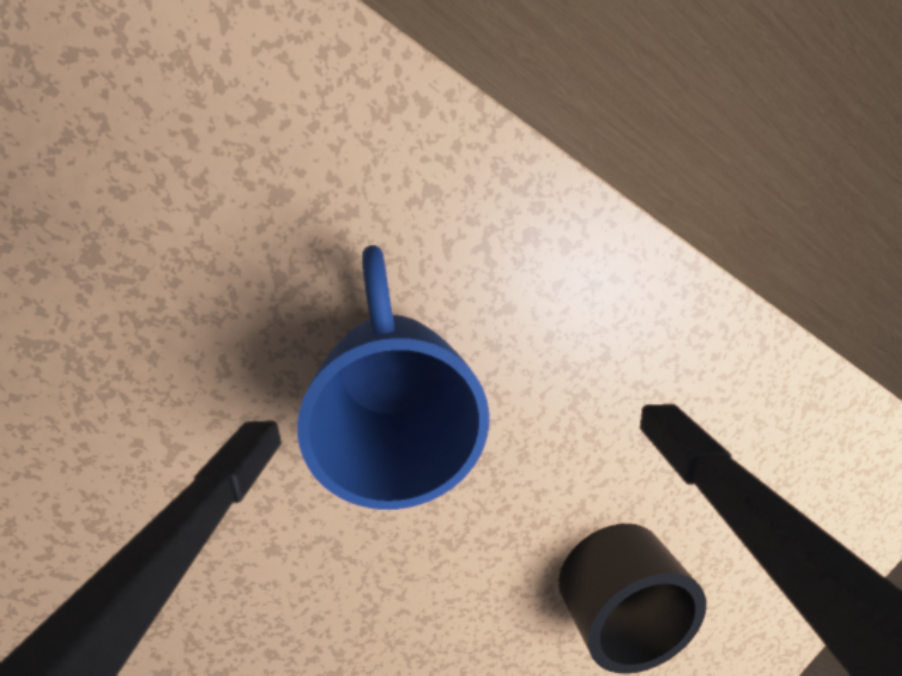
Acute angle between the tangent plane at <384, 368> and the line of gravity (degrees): 90
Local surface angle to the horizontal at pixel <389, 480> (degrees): 87
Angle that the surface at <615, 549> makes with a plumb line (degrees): 0
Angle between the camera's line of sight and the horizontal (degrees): 71
